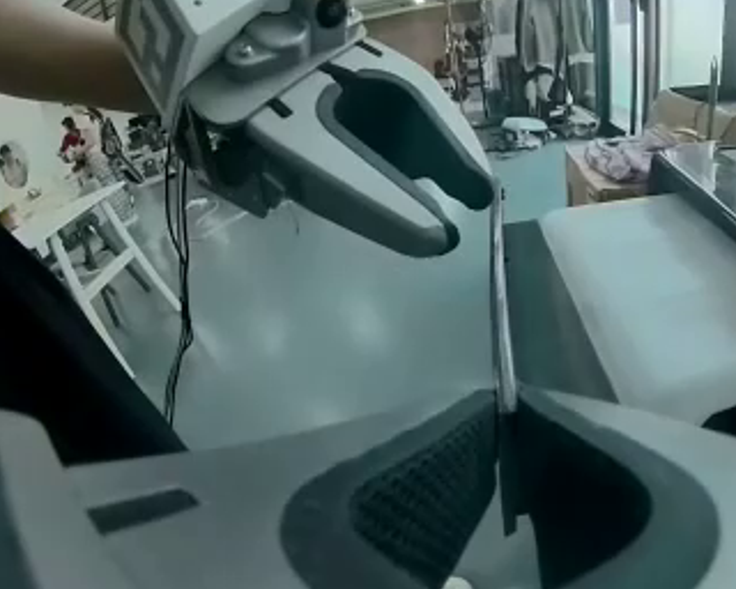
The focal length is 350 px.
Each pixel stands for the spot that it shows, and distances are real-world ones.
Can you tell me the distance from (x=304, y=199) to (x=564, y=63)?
3187mm

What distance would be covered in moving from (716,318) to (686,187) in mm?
121

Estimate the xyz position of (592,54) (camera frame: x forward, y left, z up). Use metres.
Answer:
(1.997, -1.732, 2.009)

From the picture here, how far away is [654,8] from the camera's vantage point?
3.480ft

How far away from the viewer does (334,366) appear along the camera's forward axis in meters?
1.609

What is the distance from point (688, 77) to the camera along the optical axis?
104.8 centimetres

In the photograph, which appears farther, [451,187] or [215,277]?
[215,277]

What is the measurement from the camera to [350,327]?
1.743 m

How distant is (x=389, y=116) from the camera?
176 millimetres

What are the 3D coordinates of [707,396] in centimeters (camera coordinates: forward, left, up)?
(9.9, -13.3, -5.3)

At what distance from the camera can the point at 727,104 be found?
60.7 cm

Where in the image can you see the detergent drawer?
(684, 295)

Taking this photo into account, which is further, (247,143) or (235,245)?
(235,245)

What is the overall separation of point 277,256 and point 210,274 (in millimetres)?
556

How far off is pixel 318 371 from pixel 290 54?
1566mm

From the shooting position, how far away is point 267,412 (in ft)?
5.123

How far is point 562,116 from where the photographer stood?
2.486 metres

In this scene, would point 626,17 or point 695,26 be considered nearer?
point 695,26
